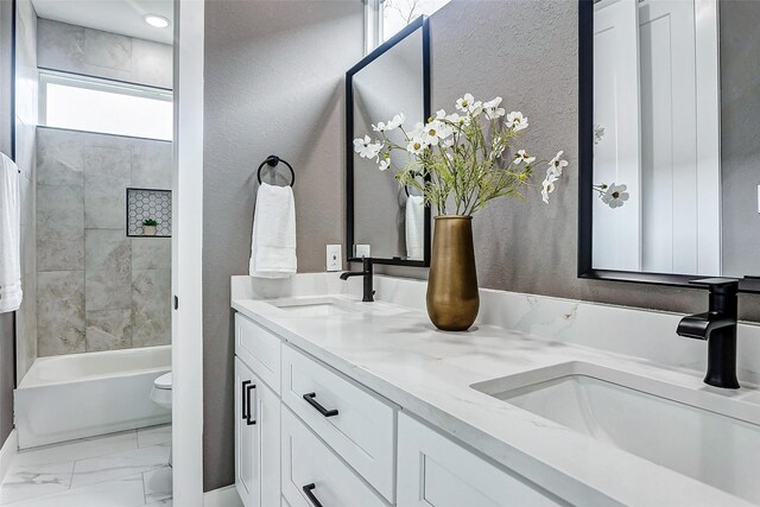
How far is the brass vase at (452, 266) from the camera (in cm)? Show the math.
Edges: (453, 216), (452, 331)
Actual size ≈ 29.5 cm
Apparent size = √((453 − 452)² + (331 − 216)²) = 115 px
Focal length ≈ 430 px
Depth = focal length × actual size / apparent size = 430 × 29.5 / 115 = 110.3 cm
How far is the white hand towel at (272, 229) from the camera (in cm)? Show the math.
Edges: (279, 185), (271, 278)
Actual size ≈ 37.6 cm
Apparent size = √((279 − 271)² + (278 − 185)²) = 93 px
Depth = focal length × actual size / apparent size = 430 × 37.6 / 93 = 173.8 cm
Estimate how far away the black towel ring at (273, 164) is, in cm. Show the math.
Edges: (256, 173), (295, 173)
Actual size ≈ 16.2 cm
Apparent size = 295 − 256 = 39 px
Depth = focal length × actual size / apparent size = 430 × 16.2 / 39 = 178.6 cm
